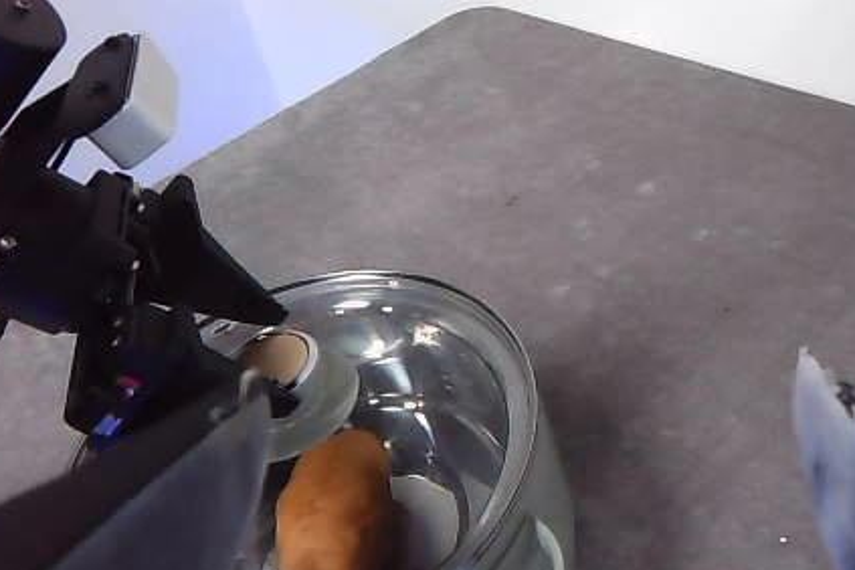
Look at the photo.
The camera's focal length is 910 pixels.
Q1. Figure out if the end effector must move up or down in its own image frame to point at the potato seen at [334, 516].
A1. The answer is down.

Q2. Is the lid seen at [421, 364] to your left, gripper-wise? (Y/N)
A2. Y

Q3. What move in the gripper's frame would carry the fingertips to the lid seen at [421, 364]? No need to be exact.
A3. It's 0.07 metres left, 0.21 metres down and 0.36 metres forward in the gripper's frame.

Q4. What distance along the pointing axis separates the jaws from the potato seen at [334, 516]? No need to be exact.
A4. I'd say 0.26 metres.

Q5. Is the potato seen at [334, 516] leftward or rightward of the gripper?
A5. Confirmed: left.

